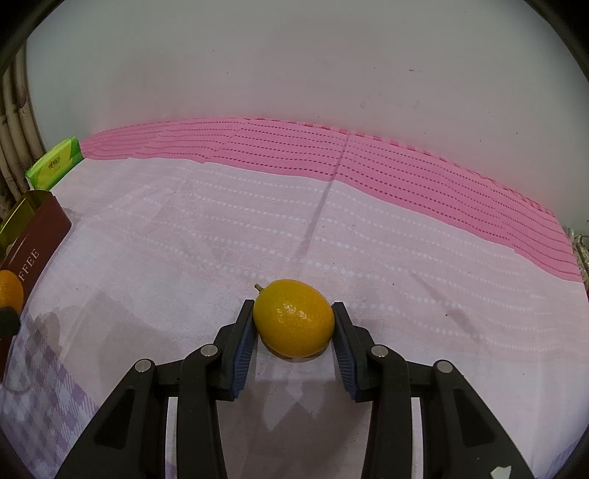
Does a rightward nudge carry the cloth seen at [436, 258] away from the centre or toward the centre of the image?
away from the centre
Cropping away the half of the image without the part of the cloth seen at [436, 258], which half would be kept, right or left?
right
